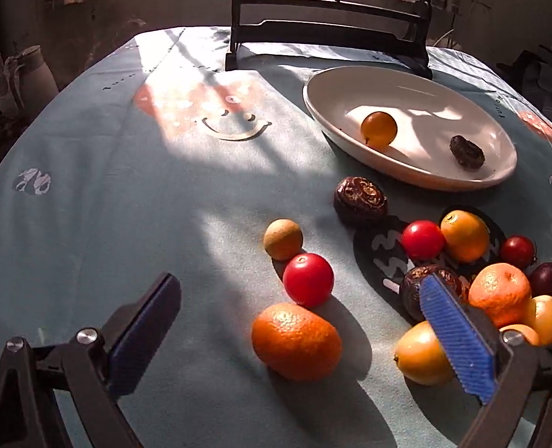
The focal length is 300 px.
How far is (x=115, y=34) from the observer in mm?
821

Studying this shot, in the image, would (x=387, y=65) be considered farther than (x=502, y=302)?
Yes

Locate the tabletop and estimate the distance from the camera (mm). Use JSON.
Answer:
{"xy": [145, 193], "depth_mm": 221}

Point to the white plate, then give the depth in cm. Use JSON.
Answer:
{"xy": [411, 173], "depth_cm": 21.1}

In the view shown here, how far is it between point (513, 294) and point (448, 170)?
160 millimetres

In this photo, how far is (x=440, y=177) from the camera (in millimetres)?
204

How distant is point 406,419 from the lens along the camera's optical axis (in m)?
0.128

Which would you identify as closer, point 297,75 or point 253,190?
point 253,190

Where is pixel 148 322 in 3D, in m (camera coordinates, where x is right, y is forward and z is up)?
(-0.042, 0.089, -0.034)

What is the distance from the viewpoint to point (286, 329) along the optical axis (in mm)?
127

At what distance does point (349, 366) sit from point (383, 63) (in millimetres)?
512

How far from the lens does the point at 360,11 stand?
0.399 metres

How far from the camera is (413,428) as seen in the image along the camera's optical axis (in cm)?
12.4

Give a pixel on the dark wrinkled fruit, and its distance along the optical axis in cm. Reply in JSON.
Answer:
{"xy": [467, 152], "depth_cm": 24.9}

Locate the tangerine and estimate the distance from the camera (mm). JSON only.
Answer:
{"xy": [296, 341], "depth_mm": 123}

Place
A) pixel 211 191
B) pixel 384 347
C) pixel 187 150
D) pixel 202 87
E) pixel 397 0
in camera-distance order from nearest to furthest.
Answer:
pixel 384 347
pixel 211 191
pixel 187 150
pixel 202 87
pixel 397 0

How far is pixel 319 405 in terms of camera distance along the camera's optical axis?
0.446ft

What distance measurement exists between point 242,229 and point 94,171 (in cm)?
14.9

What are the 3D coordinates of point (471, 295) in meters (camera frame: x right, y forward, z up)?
(0.128, 0.164, -0.052)

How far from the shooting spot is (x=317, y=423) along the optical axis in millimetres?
129

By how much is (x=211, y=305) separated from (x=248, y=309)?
0.072ft

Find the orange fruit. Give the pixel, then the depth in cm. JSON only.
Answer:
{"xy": [378, 128], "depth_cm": 25.2}
